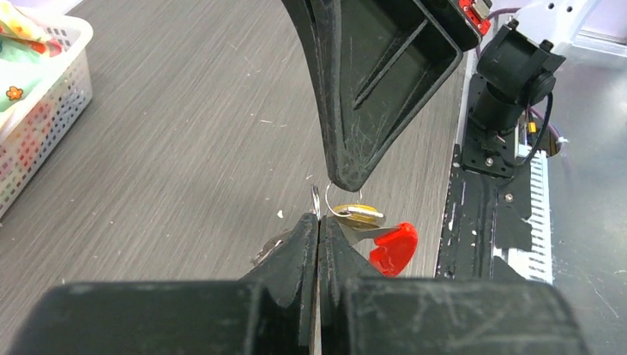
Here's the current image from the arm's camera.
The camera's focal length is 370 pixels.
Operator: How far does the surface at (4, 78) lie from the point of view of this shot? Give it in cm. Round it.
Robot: 41
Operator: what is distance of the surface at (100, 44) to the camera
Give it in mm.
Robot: 627
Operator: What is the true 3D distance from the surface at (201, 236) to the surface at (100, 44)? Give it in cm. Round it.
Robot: 42
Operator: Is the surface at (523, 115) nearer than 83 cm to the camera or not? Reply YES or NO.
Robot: YES
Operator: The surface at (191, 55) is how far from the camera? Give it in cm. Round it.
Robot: 62
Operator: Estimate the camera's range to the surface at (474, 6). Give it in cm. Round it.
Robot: 15
